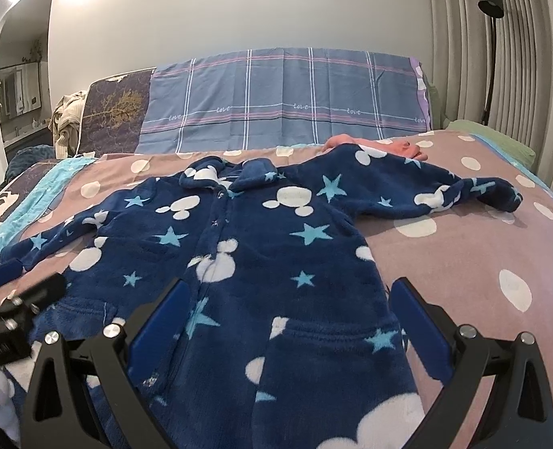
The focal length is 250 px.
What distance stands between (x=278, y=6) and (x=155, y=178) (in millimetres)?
1208

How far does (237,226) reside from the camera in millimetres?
365

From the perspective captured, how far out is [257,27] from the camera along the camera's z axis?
1019mm

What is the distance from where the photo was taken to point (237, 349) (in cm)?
19.4

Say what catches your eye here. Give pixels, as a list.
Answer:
- pink garment (373, 143)

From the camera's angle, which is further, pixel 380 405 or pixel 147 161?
pixel 147 161

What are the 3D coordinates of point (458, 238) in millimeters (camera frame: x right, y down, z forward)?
(261, 24, 287)

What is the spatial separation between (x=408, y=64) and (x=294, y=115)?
0.763 meters

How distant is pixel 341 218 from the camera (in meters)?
0.336

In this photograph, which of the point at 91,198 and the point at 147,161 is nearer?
the point at 91,198

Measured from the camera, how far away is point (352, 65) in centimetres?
102.6

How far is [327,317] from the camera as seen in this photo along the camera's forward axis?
0.708 feet

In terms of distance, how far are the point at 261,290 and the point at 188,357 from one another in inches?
4.11

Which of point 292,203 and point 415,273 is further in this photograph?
point 292,203

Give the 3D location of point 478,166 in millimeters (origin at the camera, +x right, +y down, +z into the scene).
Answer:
(615, -169, 551)

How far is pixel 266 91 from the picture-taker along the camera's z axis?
102.9 centimetres

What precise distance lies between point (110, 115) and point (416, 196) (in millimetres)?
1443

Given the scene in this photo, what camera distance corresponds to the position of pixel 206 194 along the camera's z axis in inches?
17.61
